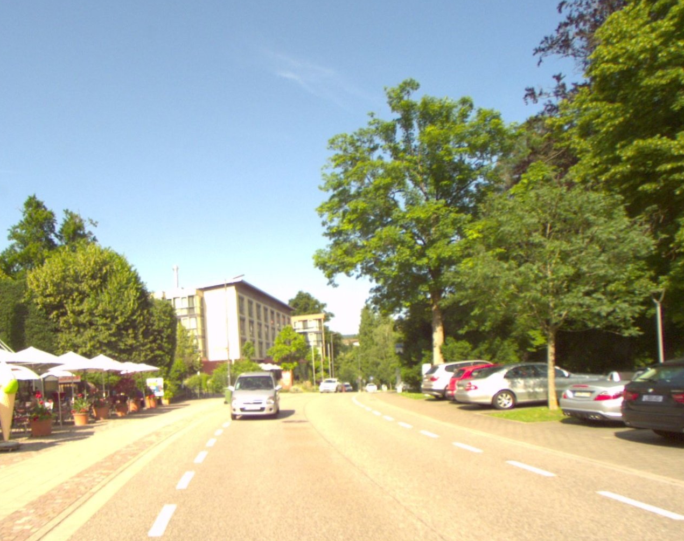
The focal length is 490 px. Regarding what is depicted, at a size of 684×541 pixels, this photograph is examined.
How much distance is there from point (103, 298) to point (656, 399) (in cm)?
2742

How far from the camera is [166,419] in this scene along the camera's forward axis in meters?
17.6

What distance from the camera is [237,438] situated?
39.0 ft

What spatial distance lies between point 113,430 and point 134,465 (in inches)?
278

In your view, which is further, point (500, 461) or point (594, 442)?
point (594, 442)

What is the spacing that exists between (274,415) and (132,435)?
5.32 m

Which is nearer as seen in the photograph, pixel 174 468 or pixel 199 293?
pixel 174 468

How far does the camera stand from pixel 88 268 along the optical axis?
2804 cm

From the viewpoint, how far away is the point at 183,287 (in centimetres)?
7026

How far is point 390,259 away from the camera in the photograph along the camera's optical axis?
2852cm

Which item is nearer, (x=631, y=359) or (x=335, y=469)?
(x=335, y=469)

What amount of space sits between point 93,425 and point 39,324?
535 inches

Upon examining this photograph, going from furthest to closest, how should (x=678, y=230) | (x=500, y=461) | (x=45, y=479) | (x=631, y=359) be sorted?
1. (x=631, y=359)
2. (x=678, y=230)
3. (x=500, y=461)
4. (x=45, y=479)

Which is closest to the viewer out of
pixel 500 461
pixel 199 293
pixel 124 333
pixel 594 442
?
pixel 500 461

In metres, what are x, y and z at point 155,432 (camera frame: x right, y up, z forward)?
(-5.49, -4.66, 13.18)

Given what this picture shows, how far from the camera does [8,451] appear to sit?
9.17m

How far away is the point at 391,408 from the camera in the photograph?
2106 cm

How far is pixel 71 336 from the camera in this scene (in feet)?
87.7

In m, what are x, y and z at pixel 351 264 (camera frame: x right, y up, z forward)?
(0.26, 0.25, 29.07)

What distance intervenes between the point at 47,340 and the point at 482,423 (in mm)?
24192

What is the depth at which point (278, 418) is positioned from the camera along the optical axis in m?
17.5

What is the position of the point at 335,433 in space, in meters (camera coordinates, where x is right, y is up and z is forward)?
(-0.20, -4.34, 12.99)

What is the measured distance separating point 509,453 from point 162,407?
20446mm
